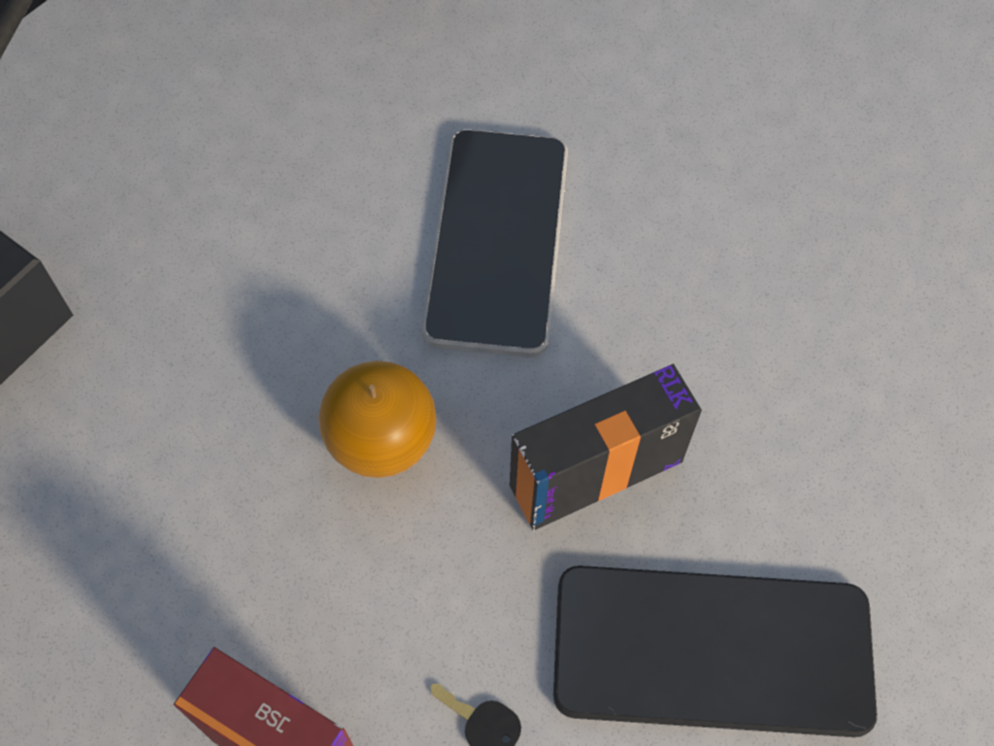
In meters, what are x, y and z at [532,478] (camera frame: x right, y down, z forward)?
(0.017, 0.050, 0.593)

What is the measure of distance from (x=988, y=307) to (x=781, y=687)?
256 millimetres

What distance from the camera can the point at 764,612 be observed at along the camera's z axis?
2.036 ft

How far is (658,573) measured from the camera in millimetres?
629

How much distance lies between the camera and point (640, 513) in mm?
652

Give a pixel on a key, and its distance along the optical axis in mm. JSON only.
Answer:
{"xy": [483, 720], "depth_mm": 601}

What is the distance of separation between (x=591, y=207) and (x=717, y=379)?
0.129 meters

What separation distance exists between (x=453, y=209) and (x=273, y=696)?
1.027 ft

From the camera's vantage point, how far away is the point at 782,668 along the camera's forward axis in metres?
0.608

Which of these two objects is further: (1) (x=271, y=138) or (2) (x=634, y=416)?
(1) (x=271, y=138)

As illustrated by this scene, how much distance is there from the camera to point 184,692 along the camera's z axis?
52.2cm

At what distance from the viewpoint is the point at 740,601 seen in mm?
623

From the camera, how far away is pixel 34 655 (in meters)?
0.616

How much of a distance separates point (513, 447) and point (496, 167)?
0.669 ft

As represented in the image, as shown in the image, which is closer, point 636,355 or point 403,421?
point 403,421

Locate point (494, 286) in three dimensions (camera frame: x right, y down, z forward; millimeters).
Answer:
(-1, -49, 702)

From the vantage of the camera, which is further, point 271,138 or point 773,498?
point 271,138

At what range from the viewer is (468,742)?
0.596 m
